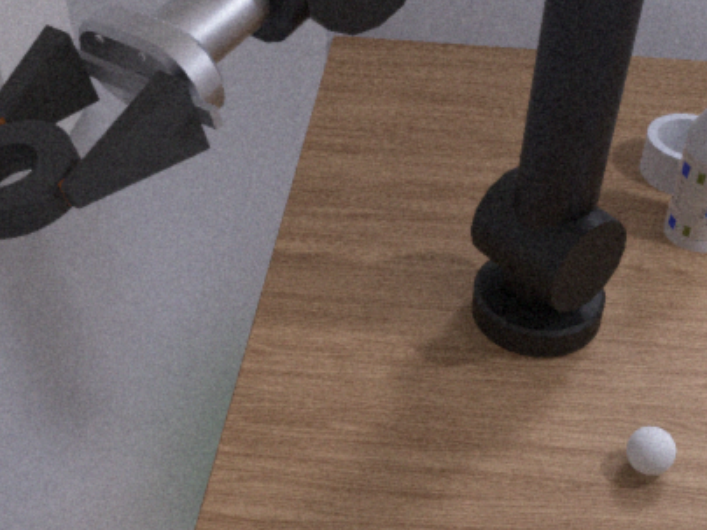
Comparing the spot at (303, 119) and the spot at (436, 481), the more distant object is the spot at (303, 119).
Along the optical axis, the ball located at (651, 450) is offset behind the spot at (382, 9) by 14.1 centimeters.
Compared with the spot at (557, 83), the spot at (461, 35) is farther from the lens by 58.7 centimeters.
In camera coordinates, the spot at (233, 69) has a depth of 283.5 centimeters.
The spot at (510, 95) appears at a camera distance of 125.1 centimeters.
